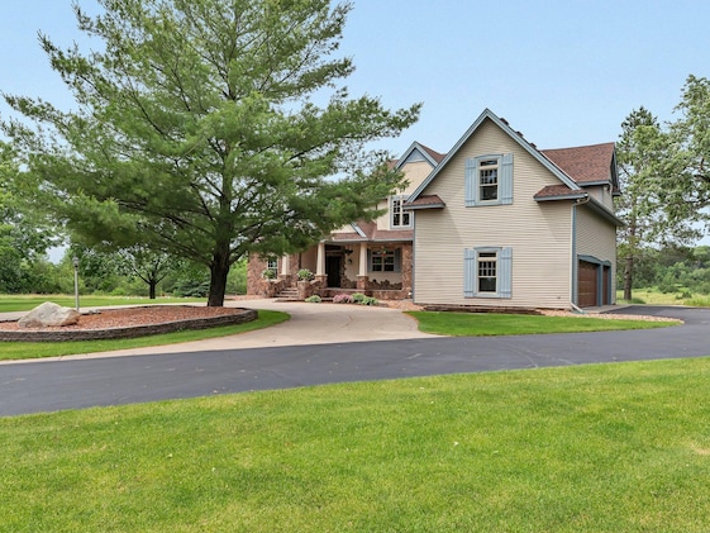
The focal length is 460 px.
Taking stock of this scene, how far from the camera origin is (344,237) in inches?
976

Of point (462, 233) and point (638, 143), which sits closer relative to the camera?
point (462, 233)

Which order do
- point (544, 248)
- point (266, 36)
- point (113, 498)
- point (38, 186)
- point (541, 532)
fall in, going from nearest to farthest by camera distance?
1. point (541, 532)
2. point (113, 498)
3. point (38, 186)
4. point (266, 36)
5. point (544, 248)

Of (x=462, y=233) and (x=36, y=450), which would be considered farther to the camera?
(x=462, y=233)

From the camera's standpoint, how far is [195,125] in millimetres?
12174

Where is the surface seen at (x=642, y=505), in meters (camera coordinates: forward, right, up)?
(2.83, 1.78, -1.48)

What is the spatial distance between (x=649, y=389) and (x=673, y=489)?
9.12ft

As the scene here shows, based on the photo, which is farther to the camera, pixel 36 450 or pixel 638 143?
pixel 638 143

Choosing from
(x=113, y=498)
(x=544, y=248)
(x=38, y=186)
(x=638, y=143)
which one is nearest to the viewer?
(x=113, y=498)

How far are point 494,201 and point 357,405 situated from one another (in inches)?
579

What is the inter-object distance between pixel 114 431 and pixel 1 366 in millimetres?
5084

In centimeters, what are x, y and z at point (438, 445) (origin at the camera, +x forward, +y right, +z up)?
(381, 69, -147)

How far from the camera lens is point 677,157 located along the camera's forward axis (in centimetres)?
2298

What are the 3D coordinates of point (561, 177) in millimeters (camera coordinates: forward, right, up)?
(16742, 7523, 3227)

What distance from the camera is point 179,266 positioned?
96.4ft

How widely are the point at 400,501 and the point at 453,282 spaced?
53.9ft

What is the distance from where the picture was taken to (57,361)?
27.1ft

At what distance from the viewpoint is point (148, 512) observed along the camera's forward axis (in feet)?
9.40

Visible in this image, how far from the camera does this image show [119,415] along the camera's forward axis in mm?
4788

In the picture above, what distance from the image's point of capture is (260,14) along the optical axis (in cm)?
1423

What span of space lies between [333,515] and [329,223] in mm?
11722

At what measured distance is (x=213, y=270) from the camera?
51.8 ft

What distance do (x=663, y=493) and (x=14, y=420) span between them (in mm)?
5697
